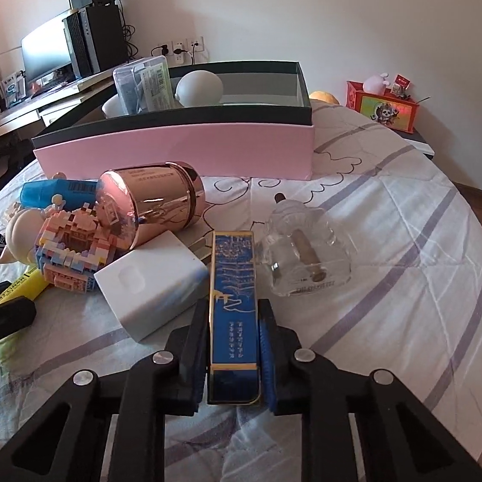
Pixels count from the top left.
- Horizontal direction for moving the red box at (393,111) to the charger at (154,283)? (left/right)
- left
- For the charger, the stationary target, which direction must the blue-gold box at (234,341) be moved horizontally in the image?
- left
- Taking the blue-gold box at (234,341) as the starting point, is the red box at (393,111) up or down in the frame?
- up
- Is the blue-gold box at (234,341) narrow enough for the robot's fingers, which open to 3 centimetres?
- yes
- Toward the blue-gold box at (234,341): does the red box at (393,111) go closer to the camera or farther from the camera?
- closer
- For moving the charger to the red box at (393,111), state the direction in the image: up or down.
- up
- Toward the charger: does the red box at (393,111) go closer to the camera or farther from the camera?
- closer
